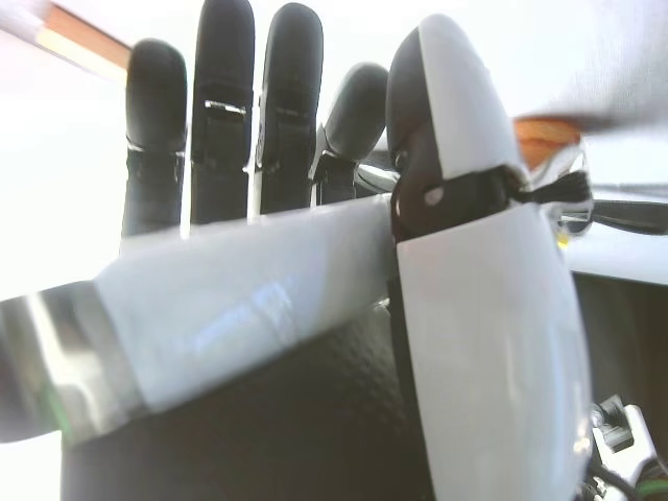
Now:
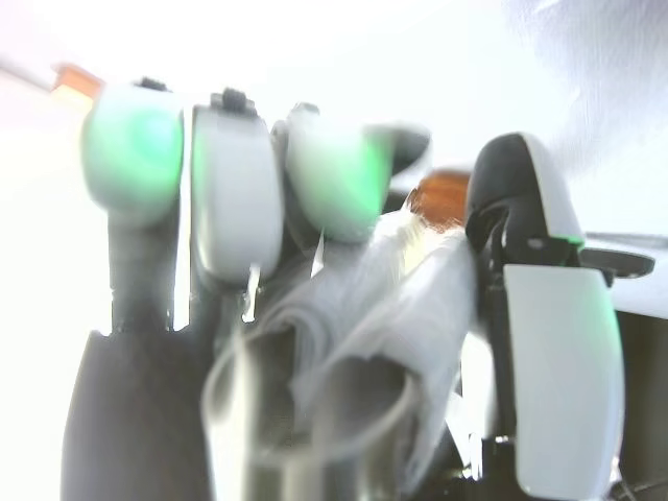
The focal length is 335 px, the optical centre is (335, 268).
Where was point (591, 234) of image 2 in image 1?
[625, 186]
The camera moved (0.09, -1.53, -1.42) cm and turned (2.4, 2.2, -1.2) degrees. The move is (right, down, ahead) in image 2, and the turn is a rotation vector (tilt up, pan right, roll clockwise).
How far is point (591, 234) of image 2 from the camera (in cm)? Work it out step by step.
In image 1: (625, 186)
Lens distortion: too large to triangulate
Depth ≈ 23.5 cm
